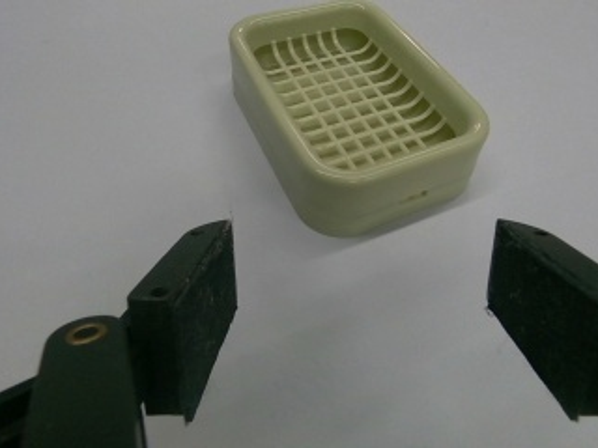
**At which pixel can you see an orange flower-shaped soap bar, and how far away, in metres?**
This photo doesn't show any orange flower-shaped soap bar.

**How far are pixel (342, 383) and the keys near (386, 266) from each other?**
I can't tell, because I don't see any keys.

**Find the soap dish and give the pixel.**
(357, 112)

